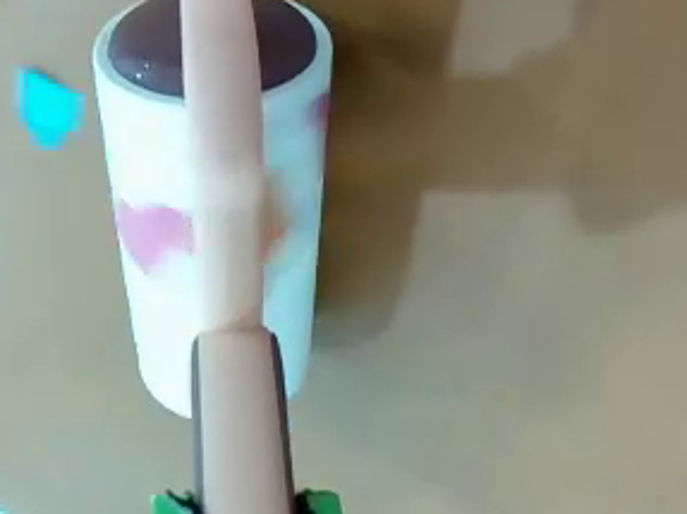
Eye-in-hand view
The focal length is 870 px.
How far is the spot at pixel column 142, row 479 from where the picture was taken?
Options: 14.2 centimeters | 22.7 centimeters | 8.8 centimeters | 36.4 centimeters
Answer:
36.4 centimeters
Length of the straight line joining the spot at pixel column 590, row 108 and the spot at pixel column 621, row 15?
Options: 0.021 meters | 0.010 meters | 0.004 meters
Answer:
0.021 meters
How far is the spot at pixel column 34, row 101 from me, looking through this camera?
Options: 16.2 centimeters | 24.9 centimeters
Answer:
24.9 centimeters
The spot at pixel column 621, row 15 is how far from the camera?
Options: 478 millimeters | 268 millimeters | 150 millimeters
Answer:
150 millimeters
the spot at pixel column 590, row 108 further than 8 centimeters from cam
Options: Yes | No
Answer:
Yes
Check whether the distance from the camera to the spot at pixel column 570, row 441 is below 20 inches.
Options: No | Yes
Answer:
Yes
